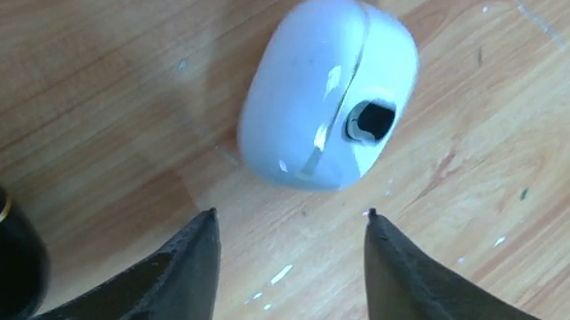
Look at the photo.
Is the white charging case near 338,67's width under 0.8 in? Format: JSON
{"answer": false}

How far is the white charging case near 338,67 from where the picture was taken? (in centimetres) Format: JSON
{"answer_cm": 12.2}

